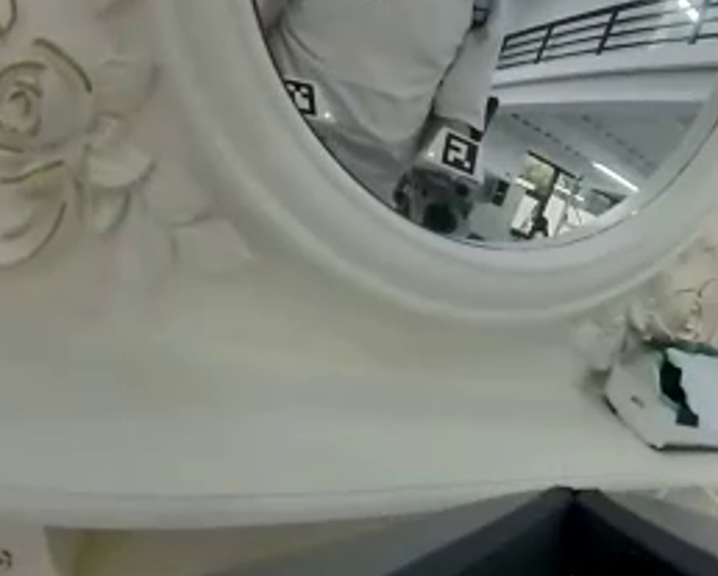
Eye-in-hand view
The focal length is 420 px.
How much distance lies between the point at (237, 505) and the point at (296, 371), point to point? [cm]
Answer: 11.1 centimetres
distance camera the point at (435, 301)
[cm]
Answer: 26.6 centimetres
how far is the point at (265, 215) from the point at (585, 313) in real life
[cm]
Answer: 24.0 centimetres
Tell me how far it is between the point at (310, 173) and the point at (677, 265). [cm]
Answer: 32.0 centimetres
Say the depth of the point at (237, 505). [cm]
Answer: 15.7 centimetres
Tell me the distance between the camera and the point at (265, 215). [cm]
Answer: 23.4 centimetres
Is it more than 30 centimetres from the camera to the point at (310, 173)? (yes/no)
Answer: no
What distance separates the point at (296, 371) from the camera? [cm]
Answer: 26.3 centimetres
